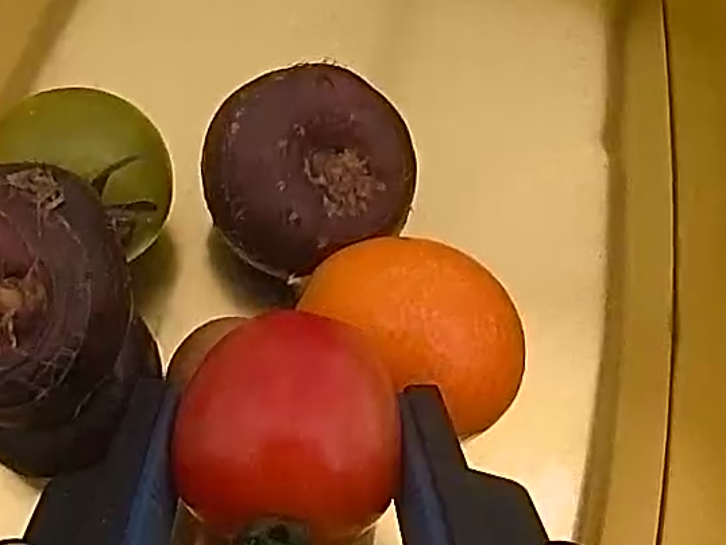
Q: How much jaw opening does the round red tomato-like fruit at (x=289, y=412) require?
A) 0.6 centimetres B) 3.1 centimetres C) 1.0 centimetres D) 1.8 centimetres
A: B
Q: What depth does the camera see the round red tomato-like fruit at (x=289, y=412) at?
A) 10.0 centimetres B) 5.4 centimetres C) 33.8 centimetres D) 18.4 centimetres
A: A
